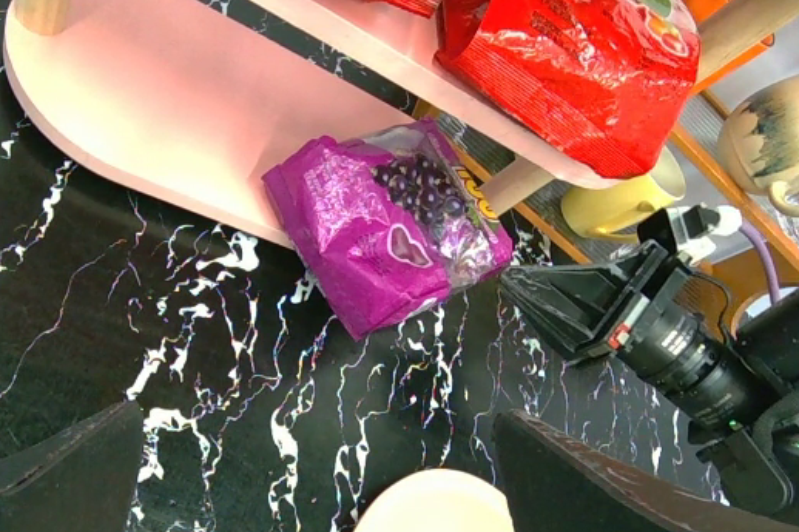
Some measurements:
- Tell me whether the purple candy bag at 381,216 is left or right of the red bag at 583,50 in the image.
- Left.
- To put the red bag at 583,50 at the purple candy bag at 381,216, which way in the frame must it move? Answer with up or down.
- Down.
